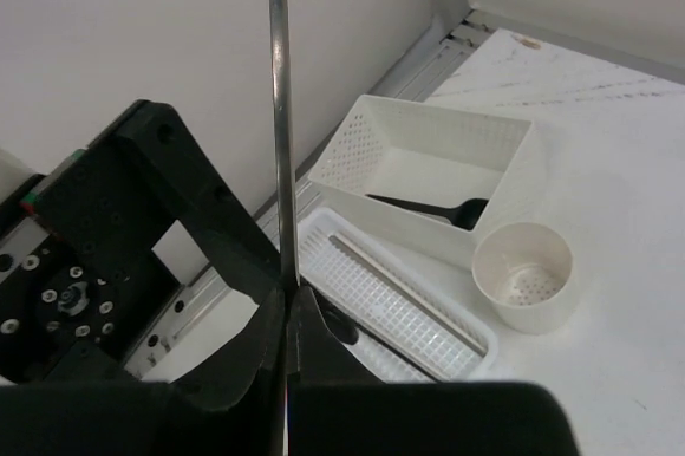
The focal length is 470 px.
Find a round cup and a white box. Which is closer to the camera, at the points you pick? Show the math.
Round cup: at (523, 264), depth ≈ 43.7 cm
White box: at (416, 151), depth ≈ 56.9 cm
Compare the depths: 43.7 < 56.9
Closer: round cup
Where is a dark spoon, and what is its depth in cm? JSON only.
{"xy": [463, 216], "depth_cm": 47.8}
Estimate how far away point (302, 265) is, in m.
0.580
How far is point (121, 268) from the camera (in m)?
0.187
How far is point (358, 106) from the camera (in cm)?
52.8
